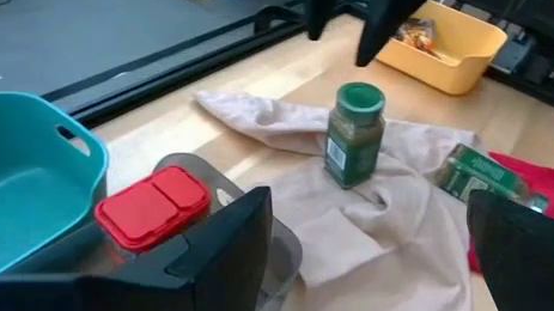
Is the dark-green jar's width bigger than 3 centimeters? yes
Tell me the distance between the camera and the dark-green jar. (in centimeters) 35.7
